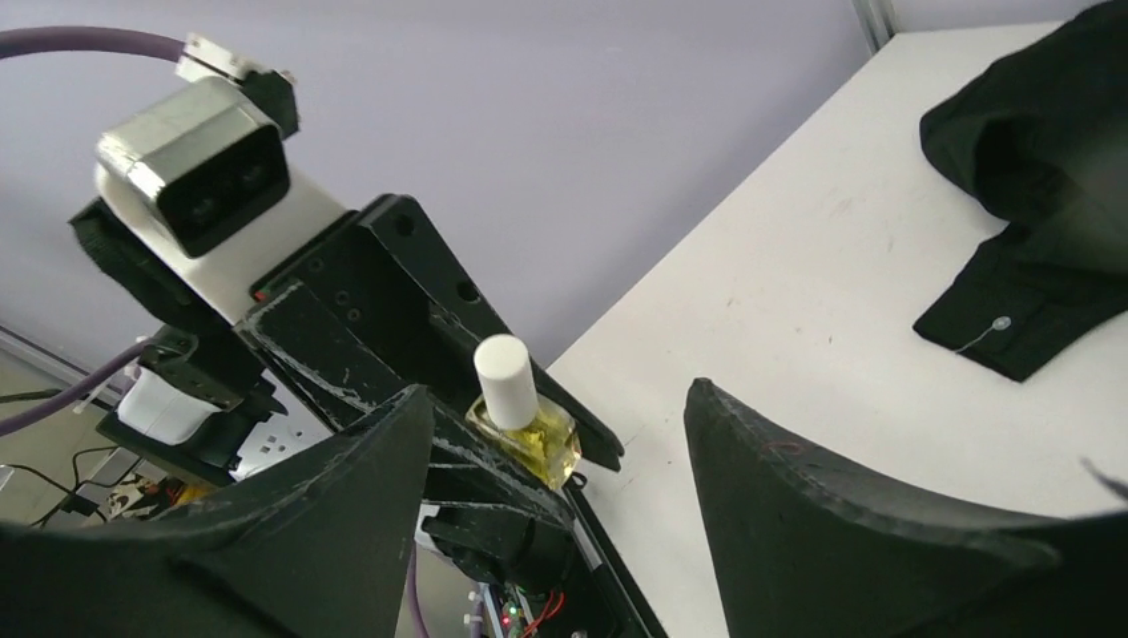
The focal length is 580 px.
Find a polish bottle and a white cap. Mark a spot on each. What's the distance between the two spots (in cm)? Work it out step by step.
Polish bottle: at (527, 424), depth ~ 18.2 cm
White cap: at (503, 364), depth ~ 16.4 cm
Gap across the image ~ 2.1 cm
Depth gap = 18.2 - 16.4 = 1.8 cm
Distance = sqrt(gap across the image**2 + depth gap**2) = sqrt(2.1**2 + 1.8**2) = 2.8 cm
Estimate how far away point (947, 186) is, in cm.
54.4
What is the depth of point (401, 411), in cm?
11.9
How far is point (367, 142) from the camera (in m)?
0.643
